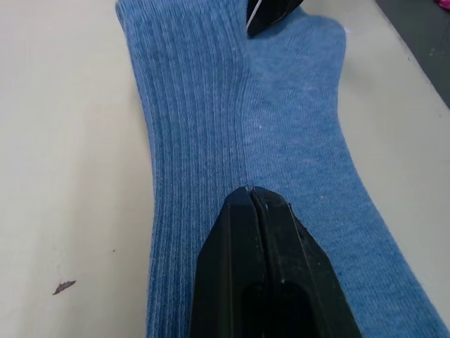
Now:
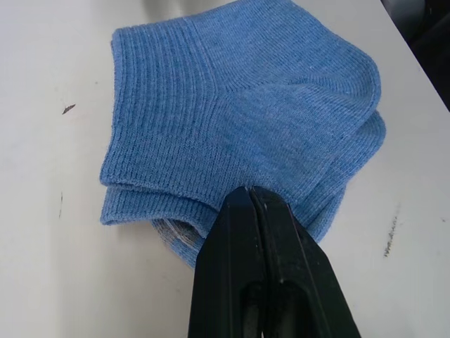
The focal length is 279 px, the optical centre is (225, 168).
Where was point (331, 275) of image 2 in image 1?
on the gripper
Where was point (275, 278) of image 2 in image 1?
on the gripper
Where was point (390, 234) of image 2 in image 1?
out of view
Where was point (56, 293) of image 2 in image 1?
out of view
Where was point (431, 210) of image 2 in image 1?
out of view
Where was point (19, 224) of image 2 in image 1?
out of view
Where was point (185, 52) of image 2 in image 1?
hidden
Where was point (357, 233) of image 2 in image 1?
out of view
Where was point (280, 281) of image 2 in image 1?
on the gripper
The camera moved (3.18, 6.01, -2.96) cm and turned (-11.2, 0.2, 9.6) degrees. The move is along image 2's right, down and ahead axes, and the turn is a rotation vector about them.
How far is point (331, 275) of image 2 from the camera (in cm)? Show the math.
In image 1: it moves with the camera, so can't triangulate
Depth ≈ 6.0 cm
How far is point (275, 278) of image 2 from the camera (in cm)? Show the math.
In image 1: it moves with the camera, so can't triangulate
Depth ≈ 5.6 cm
